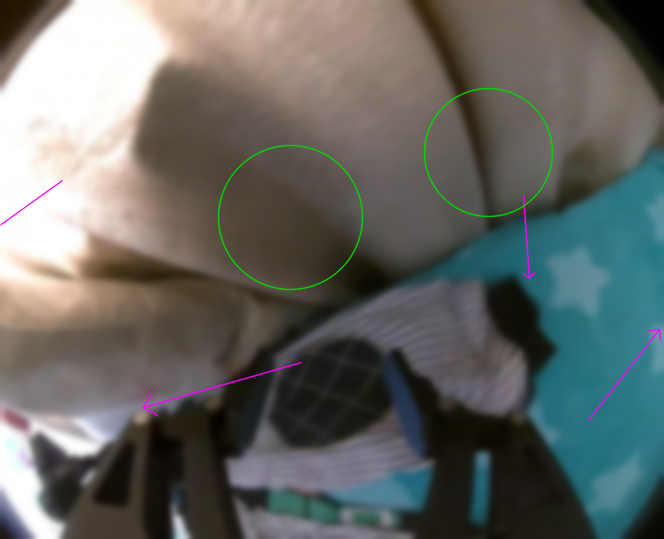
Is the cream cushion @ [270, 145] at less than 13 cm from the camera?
yep
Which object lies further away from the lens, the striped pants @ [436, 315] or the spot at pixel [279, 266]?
striped pants @ [436, 315]
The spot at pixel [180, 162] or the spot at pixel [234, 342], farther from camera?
spot at pixel [234, 342]
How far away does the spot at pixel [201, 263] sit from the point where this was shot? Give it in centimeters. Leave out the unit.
10.9
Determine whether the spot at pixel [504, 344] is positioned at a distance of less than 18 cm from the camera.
yep
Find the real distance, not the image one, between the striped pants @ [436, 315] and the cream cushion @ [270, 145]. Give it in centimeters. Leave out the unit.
14.5
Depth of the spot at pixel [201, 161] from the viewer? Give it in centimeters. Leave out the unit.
7.2
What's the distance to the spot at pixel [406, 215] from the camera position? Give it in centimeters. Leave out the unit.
12.3
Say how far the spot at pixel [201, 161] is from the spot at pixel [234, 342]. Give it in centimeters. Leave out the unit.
12.7
